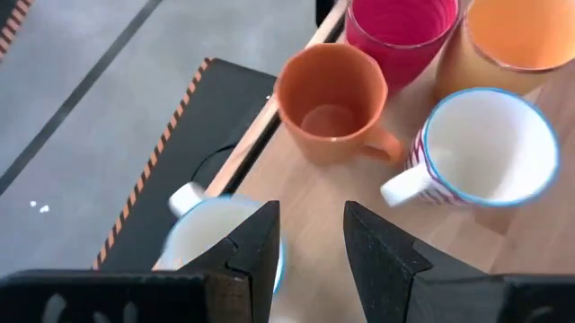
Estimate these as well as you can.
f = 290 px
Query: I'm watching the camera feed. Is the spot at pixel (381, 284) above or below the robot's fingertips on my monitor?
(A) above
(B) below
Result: (B)
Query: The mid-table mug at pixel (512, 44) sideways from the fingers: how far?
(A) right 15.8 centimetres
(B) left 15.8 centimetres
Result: (A)
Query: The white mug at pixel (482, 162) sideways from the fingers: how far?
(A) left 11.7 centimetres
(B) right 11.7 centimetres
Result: (B)
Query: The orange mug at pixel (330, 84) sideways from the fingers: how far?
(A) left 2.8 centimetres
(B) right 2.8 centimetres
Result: (B)
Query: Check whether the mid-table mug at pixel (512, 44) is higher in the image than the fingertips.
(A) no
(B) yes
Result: (B)
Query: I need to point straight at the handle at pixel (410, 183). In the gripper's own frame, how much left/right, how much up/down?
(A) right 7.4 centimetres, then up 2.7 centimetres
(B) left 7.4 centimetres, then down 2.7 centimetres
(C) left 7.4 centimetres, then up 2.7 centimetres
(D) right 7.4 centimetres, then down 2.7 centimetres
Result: (D)
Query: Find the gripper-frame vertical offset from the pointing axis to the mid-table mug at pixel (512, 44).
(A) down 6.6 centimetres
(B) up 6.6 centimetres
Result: (B)
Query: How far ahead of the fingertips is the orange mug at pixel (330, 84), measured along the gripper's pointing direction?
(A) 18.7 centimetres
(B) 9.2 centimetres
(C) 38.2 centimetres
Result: (A)
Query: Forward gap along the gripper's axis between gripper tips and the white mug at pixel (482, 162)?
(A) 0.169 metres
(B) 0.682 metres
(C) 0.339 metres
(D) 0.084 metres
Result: (D)
